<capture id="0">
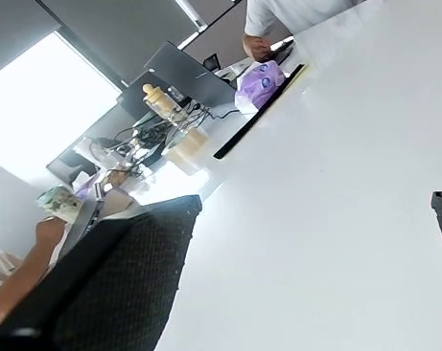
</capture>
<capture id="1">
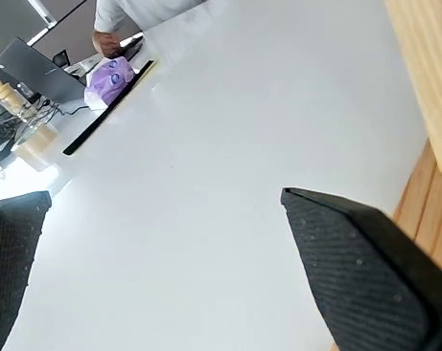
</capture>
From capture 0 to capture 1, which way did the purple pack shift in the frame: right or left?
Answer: Left.
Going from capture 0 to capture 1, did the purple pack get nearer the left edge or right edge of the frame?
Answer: Left edge.
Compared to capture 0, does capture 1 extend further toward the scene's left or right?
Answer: Right.
